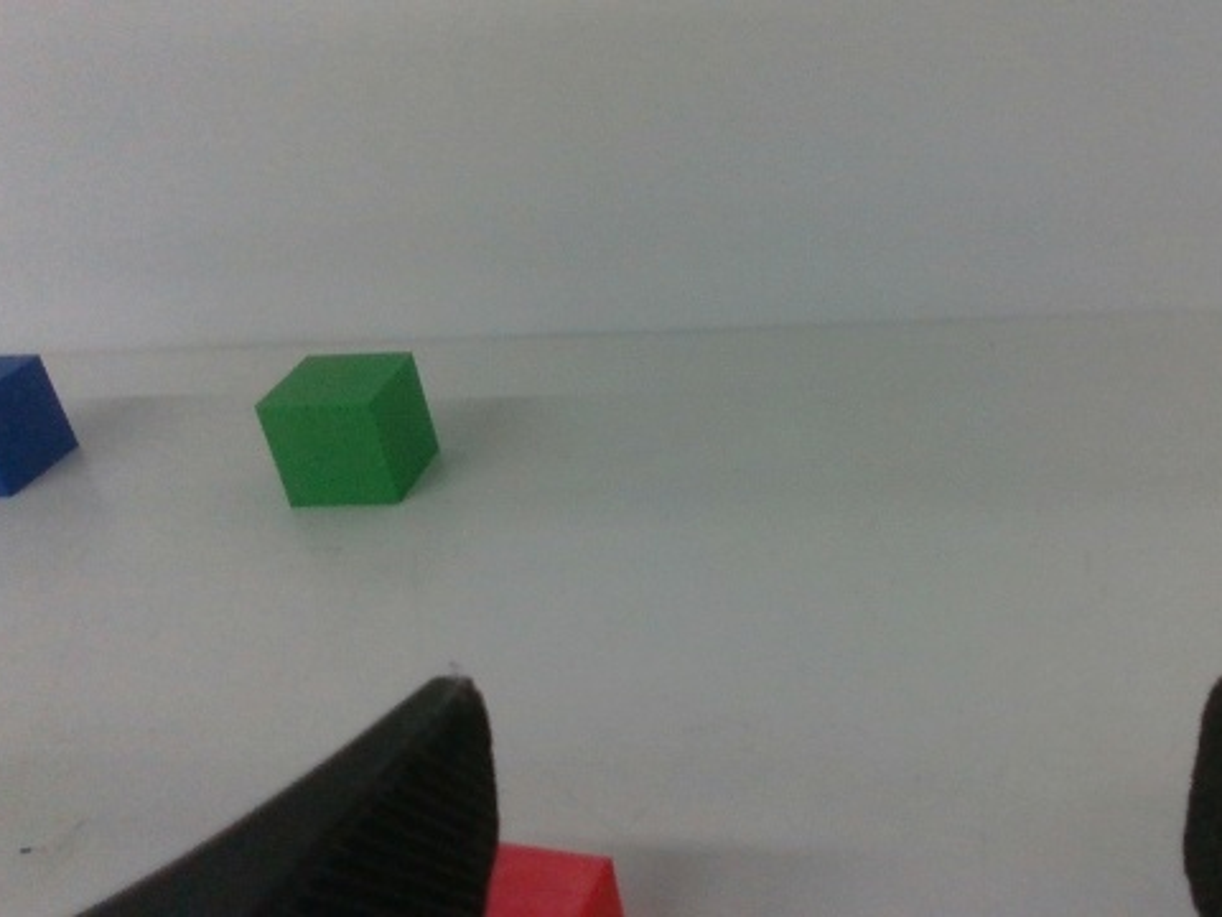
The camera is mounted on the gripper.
> Moving straight from the camera at a steady speed, which of the blue cube located at (21, 436) or the red cube located at (553, 882) would be reached later?
the blue cube
> If this photo were rotated a quarter turn counterclockwise, would the green cube located at (342, 416) end up below or above the red cube located at (553, 882)?
below
> If you moved straight from the lens to each object at the same pace, which trip, to the red cube located at (553, 882) or the green cube located at (342, 416), would be slower?
the green cube
> If I put my fingers on the right side of the green cube located at (342, 416), from the camera's view, are they between the green cube located at (342, 416) and the red cube located at (553, 882)?
yes
